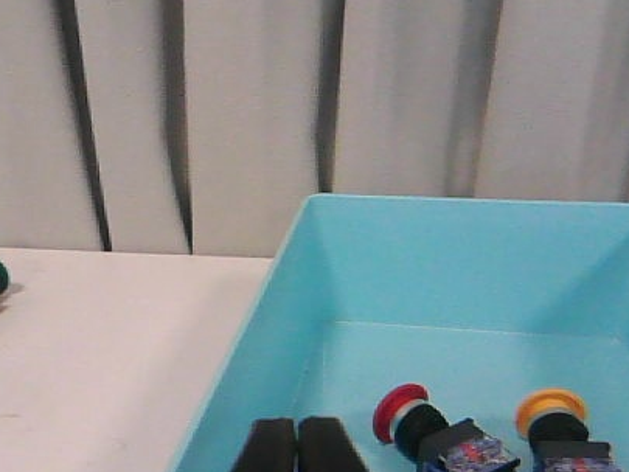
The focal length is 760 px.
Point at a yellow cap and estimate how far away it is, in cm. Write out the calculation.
Position in the image: (552, 399)
Edge pixels: (516, 418), (582, 399)
Apparent span = √((582 − 516)² + (418 − 399)²) = 69 px
Actual span ≈ 3.6 cm
Distance = focal length × actual span ÷ apparent span = 760 × 3.6 ÷ 69 = 39.7 cm
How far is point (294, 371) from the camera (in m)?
0.494
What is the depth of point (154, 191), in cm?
67.7
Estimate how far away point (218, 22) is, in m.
0.586
